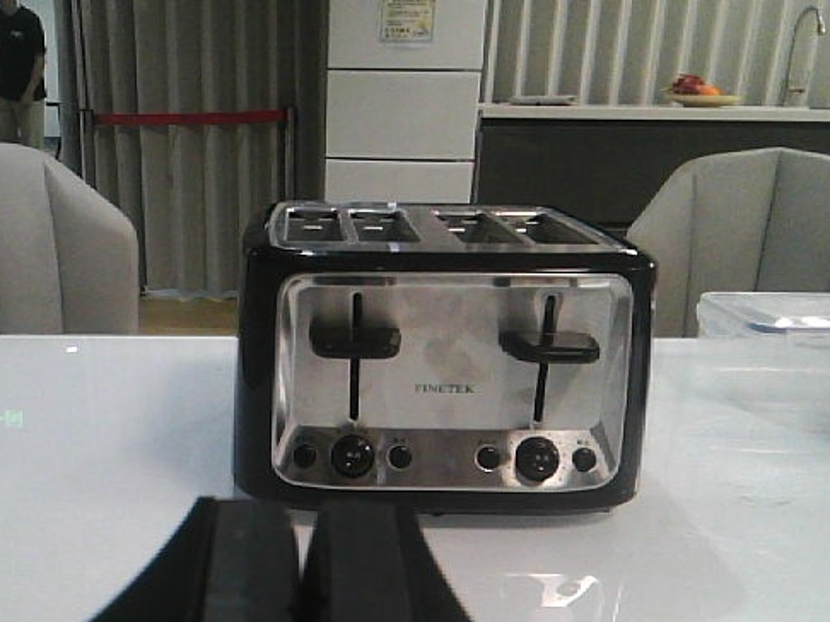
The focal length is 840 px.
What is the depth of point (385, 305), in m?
0.49
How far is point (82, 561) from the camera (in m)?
0.49
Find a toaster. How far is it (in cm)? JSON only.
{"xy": [446, 357], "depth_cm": 50.3}
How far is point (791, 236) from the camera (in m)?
1.63
